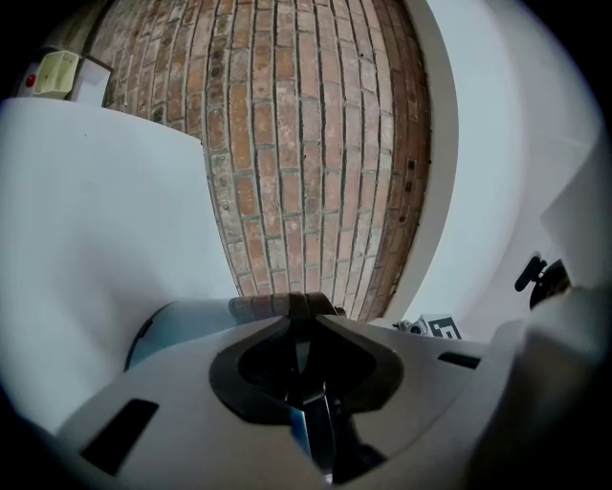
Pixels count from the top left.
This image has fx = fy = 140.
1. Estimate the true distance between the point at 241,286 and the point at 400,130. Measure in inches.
~28.8 inches.
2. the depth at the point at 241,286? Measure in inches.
~18.6 inches.
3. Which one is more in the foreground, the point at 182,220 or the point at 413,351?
The point at 413,351.
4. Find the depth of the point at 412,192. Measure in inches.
~16.6 inches.
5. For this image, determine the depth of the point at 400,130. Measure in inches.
~12.8 inches.
